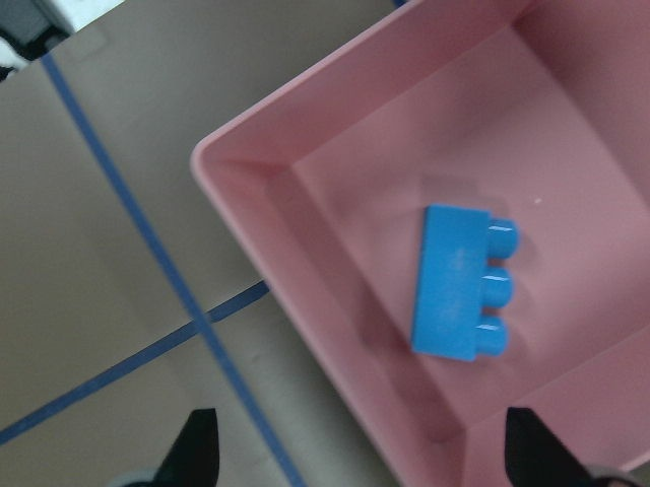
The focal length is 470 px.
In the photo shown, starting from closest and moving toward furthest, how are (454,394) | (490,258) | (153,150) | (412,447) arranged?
1. (412,447)
2. (490,258)
3. (454,394)
4. (153,150)

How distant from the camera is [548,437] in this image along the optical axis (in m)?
0.123

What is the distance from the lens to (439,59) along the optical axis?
308mm

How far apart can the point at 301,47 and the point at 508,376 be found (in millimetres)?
273

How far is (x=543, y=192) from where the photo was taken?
319mm

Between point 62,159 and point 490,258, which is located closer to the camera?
point 490,258

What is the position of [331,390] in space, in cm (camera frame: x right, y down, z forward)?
(0.3, 10.3, 33.5)

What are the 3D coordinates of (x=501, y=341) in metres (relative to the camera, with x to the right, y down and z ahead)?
(0.109, 0.060, 0.296)

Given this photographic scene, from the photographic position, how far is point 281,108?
0.795 feet

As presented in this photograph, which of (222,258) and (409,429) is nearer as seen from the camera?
(409,429)

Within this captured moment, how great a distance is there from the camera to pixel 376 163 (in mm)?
330

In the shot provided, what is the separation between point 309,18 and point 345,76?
11.4 centimetres

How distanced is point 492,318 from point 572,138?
0.437ft

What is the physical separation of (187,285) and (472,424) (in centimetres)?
22.4

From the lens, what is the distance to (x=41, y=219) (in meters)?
0.357

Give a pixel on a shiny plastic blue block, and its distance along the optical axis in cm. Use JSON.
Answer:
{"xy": [452, 294], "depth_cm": 29.4}

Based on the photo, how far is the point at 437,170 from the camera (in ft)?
1.069

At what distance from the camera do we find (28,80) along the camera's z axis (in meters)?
0.359
